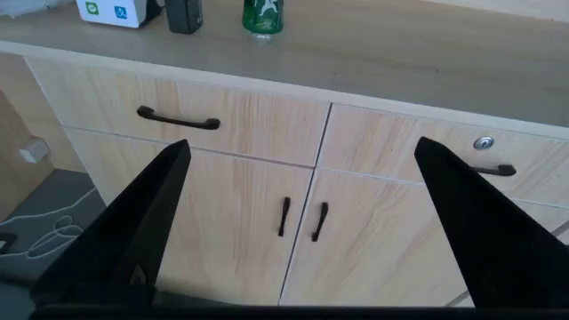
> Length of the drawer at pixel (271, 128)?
I'd say 16.9 inches.
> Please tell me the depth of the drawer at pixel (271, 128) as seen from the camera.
Looks like 17.1 inches.
